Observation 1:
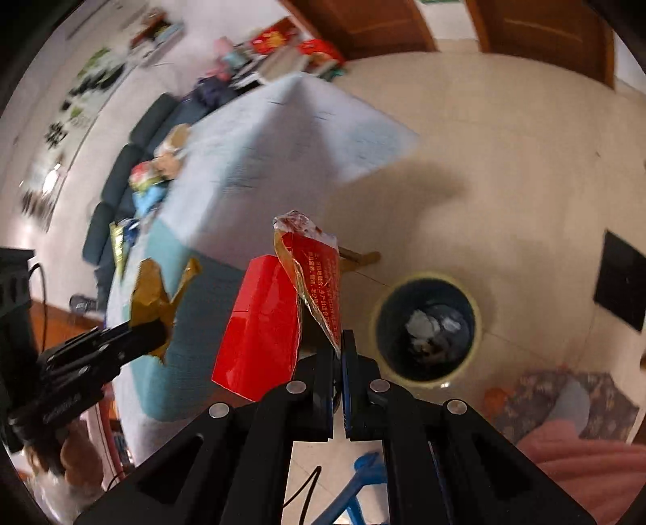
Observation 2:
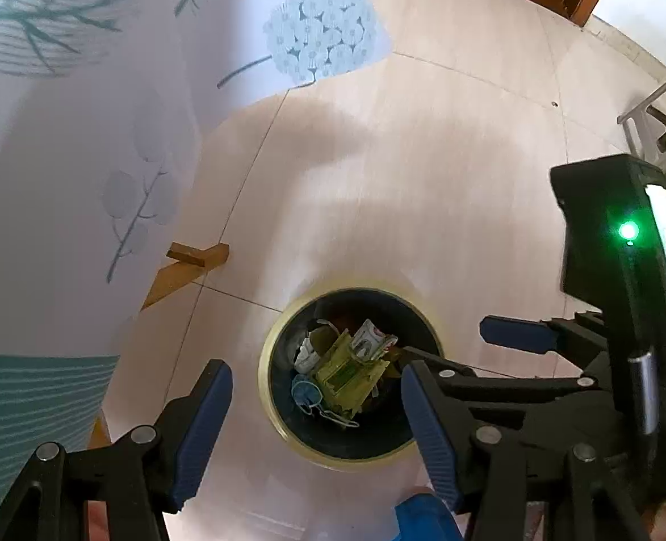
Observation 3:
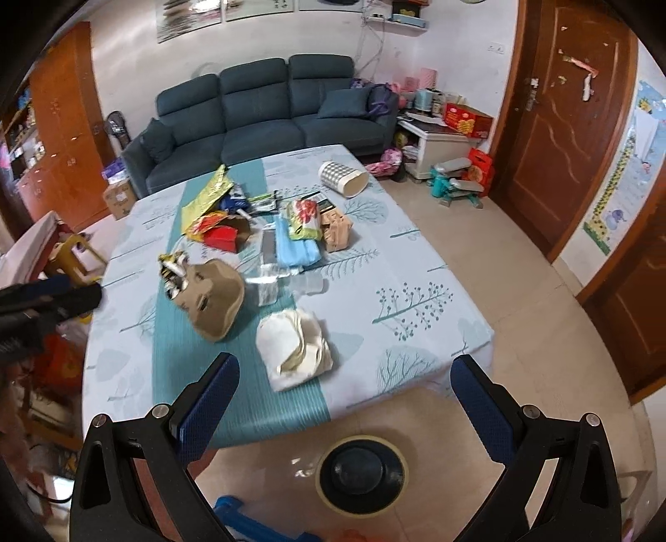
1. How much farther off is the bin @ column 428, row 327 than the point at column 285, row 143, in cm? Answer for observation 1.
41.2
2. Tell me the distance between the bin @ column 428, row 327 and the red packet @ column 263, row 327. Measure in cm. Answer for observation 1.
63.5
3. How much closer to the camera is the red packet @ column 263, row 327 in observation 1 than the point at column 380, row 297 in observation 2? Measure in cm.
37.2
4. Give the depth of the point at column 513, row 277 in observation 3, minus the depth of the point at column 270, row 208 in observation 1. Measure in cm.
92.8
